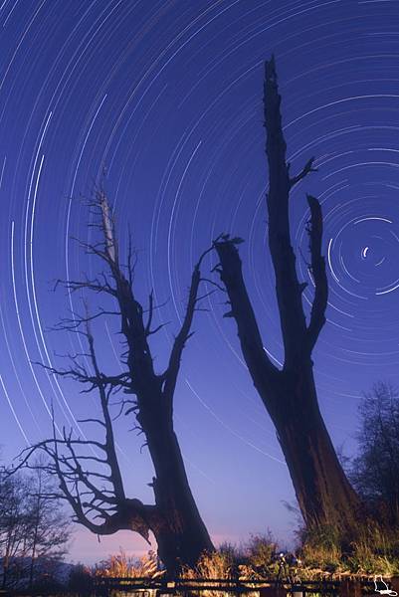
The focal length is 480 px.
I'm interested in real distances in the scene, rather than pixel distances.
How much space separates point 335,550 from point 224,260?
809cm

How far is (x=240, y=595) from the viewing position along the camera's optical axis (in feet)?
22.5

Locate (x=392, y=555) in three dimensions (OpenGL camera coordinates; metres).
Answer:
(2.82, -3.76, -7.04)

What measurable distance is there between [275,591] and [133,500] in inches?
316

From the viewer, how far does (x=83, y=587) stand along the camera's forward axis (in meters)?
7.41

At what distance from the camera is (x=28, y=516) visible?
32250 mm

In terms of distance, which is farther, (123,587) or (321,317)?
(321,317)

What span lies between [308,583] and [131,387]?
26.0ft

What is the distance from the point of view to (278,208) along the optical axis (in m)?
14.0

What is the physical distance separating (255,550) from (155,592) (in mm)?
2206

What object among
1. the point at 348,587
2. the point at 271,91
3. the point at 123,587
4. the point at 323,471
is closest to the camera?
the point at 348,587

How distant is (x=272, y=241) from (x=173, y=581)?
9.36 meters

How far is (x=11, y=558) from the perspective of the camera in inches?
1171

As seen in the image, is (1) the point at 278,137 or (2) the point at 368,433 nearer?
(1) the point at 278,137

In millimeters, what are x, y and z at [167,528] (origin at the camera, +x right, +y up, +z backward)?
(-762, -5515, -11531)

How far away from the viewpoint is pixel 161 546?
37.7 feet

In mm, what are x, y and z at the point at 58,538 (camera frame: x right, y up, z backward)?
(-9956, -16932, -33938)

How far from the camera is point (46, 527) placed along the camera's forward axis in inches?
1324

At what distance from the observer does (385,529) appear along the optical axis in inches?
305

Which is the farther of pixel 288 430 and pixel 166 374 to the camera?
pixel 166 374

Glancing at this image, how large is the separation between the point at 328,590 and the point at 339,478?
5.02m

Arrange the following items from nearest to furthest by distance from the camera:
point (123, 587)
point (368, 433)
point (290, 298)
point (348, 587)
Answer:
point (348, 587), point (123, 587), point (290, 298), point (368, 433)

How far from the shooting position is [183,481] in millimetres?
12242
